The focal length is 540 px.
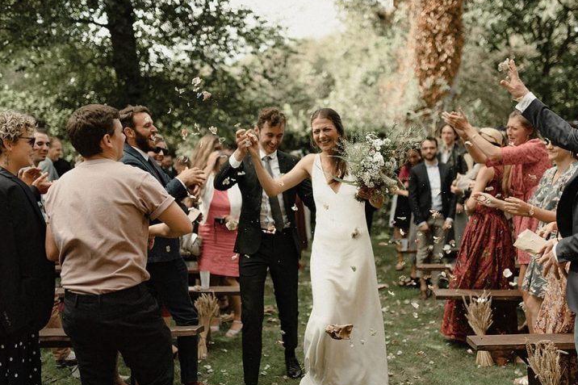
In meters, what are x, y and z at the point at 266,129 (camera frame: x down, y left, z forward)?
(-0.54, 0.19, 4.71)

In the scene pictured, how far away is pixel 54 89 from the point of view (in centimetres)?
1241

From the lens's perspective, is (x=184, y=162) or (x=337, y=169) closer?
(x=337, y=169)

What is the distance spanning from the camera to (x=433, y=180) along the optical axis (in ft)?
27.8

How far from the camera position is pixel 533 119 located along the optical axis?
3.54 meters

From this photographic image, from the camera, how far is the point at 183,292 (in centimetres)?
451

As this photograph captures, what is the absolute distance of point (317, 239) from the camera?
4382mm

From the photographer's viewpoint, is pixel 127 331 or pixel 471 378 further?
pixel 471 378

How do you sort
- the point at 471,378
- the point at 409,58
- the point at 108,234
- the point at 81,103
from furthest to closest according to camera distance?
the point at 409,58, the point at 81,103, the point at 471,378, the point at 108,234

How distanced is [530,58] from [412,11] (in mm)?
3626

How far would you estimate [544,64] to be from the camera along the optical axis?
15.0 meters

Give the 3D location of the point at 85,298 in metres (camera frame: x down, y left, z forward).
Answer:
(0.57, 1.09, 2.93)

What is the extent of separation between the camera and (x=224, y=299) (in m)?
8.14

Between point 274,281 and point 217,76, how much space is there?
7918 mm

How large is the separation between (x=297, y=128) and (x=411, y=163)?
1374 centimetres

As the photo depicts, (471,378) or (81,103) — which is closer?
(471,378)

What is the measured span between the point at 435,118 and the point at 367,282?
1088 centimetres

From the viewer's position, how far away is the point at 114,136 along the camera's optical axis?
3.11 meters

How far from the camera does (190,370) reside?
460cm

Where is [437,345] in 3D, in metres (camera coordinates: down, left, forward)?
(1.74, -1.68, 6.11)

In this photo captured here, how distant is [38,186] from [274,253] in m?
1.97

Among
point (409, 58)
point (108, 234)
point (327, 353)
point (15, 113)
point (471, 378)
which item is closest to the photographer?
point (108, 234)

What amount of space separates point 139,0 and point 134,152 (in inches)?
270
